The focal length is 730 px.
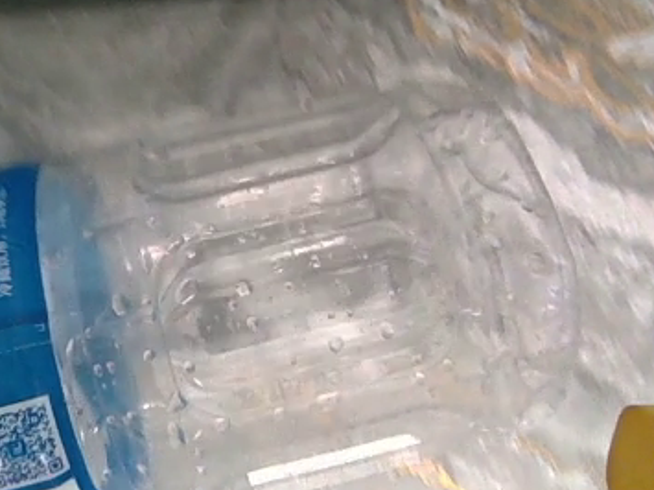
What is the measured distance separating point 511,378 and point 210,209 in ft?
0.254

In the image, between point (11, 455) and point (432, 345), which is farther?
point (432, 345)

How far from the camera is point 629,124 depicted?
166 millimetres

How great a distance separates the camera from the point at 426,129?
159 millimetres

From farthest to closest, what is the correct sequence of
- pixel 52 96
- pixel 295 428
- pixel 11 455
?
1. pixel 295 428
2. pixel 52 96
3. pixel 11 455

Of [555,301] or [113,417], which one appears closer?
[113,417]

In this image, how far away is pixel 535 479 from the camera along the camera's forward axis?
0.177 m

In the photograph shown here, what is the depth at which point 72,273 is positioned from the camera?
9.8cm

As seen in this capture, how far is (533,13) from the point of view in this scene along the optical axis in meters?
0.159

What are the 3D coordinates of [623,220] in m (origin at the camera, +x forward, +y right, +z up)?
(0.170, 0.065, 0.006)

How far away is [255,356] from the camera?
0.161 meters

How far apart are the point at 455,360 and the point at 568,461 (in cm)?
3.6

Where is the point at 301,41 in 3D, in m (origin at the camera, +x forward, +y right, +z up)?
(0.152, -0.006, 0.043)

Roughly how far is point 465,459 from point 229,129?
9.1cm

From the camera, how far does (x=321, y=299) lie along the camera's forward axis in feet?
0.530

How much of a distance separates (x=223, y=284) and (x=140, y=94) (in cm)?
4.5

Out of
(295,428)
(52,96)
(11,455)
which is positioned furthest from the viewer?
(295,428)

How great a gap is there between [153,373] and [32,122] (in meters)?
0.060

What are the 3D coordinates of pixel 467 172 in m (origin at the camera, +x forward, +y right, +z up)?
(0.162, 0.030, 0.016)

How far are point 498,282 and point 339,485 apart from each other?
58 mm

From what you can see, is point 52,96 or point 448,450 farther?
point 448,450

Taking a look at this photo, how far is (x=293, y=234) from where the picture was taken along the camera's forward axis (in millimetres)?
158

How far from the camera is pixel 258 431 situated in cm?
16.4
